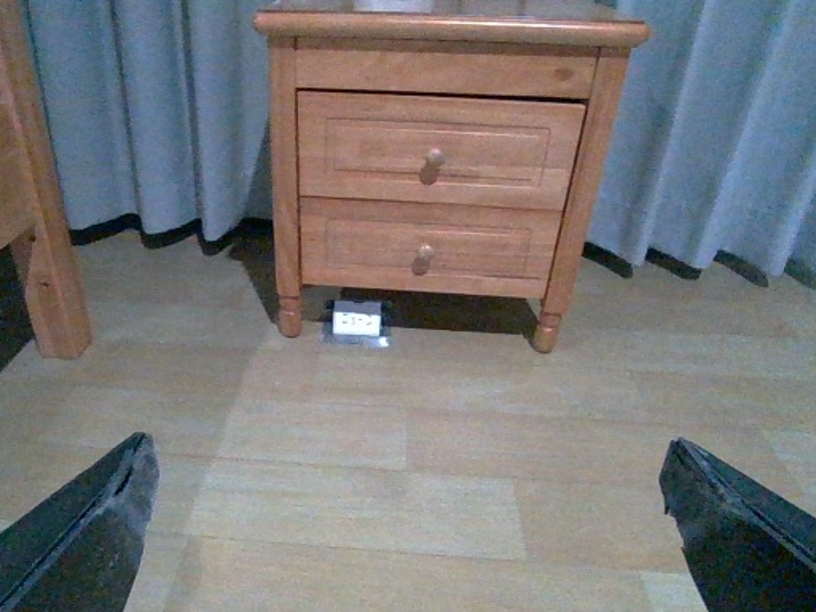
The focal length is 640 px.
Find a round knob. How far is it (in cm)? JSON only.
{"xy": [434, 160], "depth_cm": 83.2}
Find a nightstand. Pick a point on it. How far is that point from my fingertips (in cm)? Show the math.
Where the fingertips would meet: pixel (405, 461), depth ≈ 10.2 cm
Nightstand: pixel (440, 126), depth ≈ 81.7 cm
Forward = object depth − fingertip depth = 81.7 − 10.2 = 71.5 cm
Right of the fingertips ≈ 10.8 cm
Down from the fingertips ≈ -28.0 cm
Total distance = √(forward² + right² + down²) = √(71.5² + 10.8² + (-28.0)²) = 77.5 cm
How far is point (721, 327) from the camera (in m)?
1.114
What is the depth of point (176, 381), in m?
0.950
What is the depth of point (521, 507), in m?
0.760
